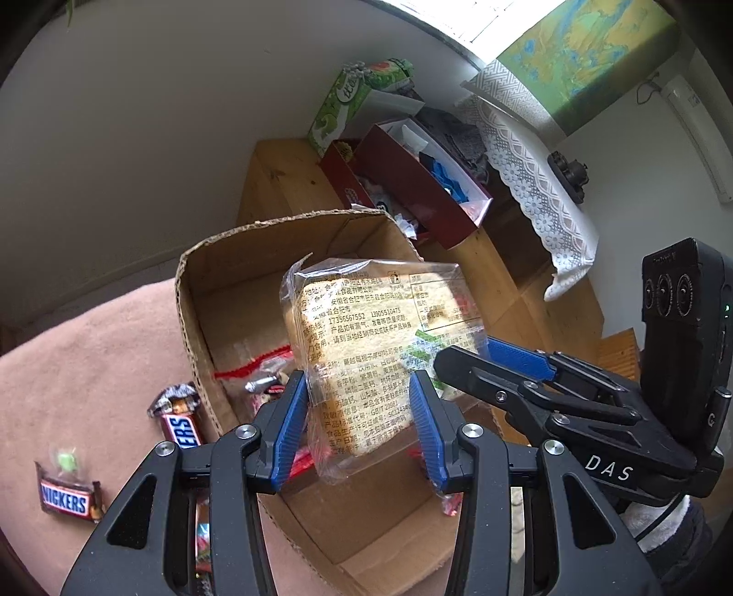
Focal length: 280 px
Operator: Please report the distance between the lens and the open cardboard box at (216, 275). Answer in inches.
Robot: Approximately 7.0 inches
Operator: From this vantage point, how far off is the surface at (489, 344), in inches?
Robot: Approximately 6.5 inches
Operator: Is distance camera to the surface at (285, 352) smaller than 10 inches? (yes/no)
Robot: Yes
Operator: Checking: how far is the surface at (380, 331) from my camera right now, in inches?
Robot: Approximately 4.7 inches
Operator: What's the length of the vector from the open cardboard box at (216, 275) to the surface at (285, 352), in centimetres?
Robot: Approximately 7.2 centimetres
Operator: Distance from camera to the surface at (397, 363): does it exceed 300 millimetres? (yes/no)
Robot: No
